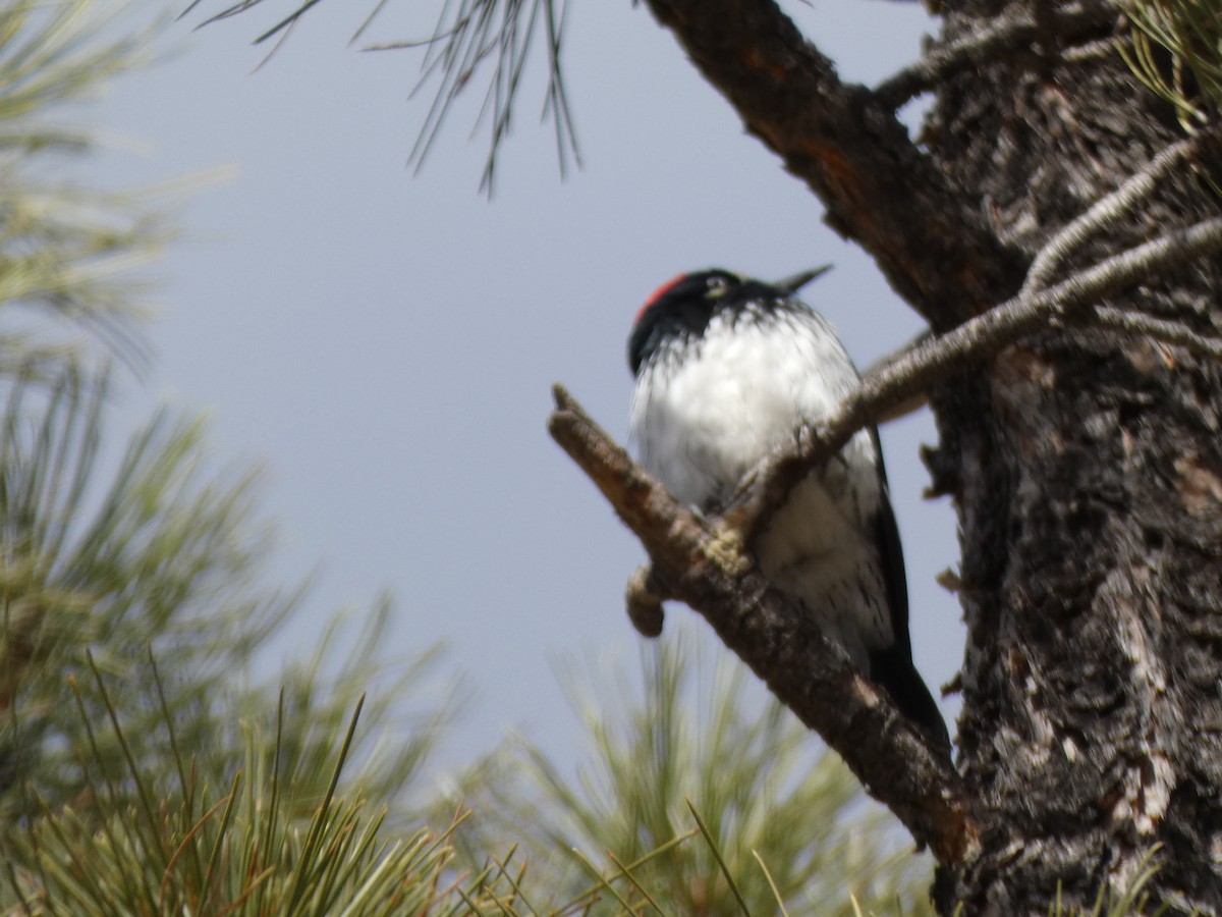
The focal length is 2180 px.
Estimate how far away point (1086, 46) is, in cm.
78.8
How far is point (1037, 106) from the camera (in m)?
0.79
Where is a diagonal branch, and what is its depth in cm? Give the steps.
Pixel: (778, 642)
Opposite edges: (555, 389), (977, 848)
Apparent span = sqrt((977 - 555)^2 + (848 - 389)^2) = 624 px
True span ≈ 20.0 cm
Distance from the camera = focal length * true span / apparent span = 2180 * 20.0 / 624 = 69.9 cm
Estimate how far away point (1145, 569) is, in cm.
70.4
